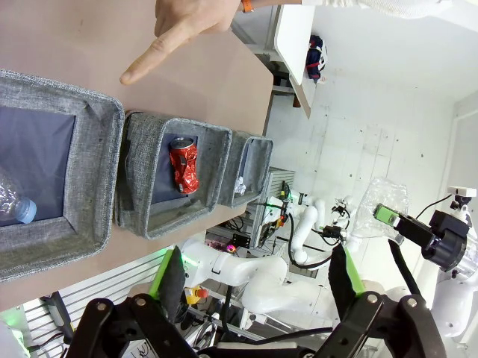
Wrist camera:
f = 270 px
Report the longest visible dimension of the red can at pixel column 183, row 153. Roughly is fine. Don't use digits.
Answer: One hundred twenty-six millimetres
From this photo, how wide is the red can at pixel column 183, row 153? Roughly is fine. Don't use digits.
Answer: Forty-nine millimetres
In this picture, how far from the camera is the red can at pixel column 183, row 153? Roughly is fine. Don't use digits.
Answer: Five hundred fifty-four millimetres
